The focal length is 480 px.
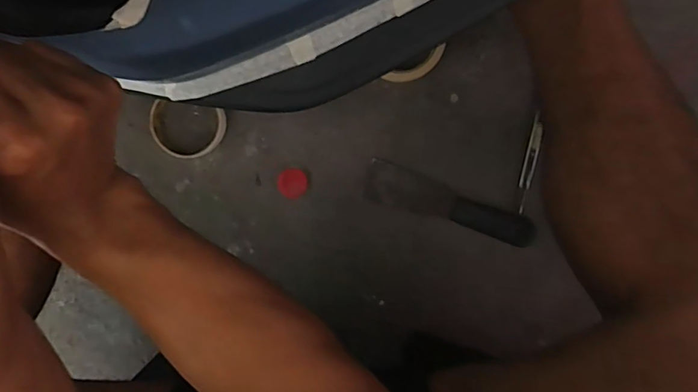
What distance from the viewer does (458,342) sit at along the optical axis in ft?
1.897

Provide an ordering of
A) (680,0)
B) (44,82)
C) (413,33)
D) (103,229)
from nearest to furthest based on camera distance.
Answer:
1. (44,82)
2. (103,229)
3. (413,33)
4. (680,0)

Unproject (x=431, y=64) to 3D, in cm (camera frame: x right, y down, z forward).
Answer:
(9.0, -14.3, 51.9)

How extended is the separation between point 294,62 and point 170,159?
284 millimetres

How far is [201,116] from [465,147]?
0.305m

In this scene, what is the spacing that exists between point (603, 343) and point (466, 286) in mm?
160

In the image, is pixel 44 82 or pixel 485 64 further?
pixel 485 64

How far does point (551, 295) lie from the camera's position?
0.552 metres

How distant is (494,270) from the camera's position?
56.3cm

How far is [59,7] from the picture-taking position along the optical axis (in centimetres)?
25.6

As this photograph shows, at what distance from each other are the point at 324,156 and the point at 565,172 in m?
0.258

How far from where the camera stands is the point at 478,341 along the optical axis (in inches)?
22.67

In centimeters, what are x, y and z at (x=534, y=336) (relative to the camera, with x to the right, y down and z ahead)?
(21.9, 16.7, 56.8)

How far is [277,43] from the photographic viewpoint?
34.1 cm

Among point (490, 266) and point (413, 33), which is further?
point (490, 266)

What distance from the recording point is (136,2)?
0.280 meters

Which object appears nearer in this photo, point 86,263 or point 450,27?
point 86,263

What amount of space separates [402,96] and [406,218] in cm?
14.0

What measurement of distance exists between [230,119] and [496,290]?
0.373 m

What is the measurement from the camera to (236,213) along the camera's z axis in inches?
22.53

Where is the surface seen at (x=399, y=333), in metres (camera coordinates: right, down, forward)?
(0.062, 0.167, 0.581)

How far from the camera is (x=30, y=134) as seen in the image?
202 mm

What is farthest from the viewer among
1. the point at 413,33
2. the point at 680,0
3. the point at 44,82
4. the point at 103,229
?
the point at 680,0
